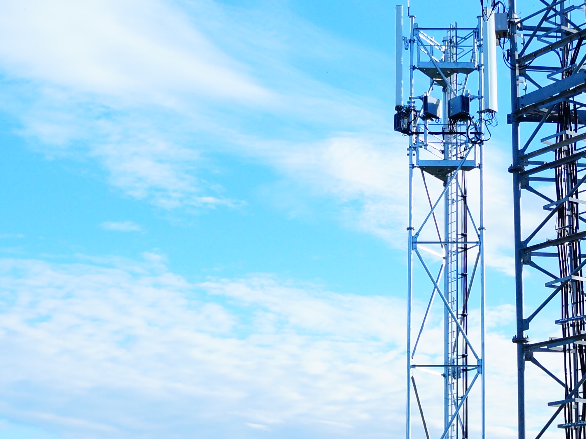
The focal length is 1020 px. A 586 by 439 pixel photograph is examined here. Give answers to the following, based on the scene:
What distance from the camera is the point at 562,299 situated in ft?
56.4

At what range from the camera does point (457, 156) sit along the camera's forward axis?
75.4ft

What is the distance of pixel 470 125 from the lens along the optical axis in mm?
23207

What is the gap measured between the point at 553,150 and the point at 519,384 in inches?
164

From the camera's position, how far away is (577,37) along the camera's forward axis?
17.9m

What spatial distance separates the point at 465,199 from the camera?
22.9 m

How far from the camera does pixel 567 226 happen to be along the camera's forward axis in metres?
17.6

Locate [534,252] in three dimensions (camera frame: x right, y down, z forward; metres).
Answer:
(4.30, 0.59, 17.71)

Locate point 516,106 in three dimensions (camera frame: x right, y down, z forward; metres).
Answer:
(4.10, -2.06, 18.18)

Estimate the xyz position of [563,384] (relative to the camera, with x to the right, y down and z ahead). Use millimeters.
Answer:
(4623, 2816, 17040)

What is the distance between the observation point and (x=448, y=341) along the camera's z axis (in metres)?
22.1

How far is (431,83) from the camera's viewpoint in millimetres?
23600

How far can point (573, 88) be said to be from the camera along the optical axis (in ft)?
57.1
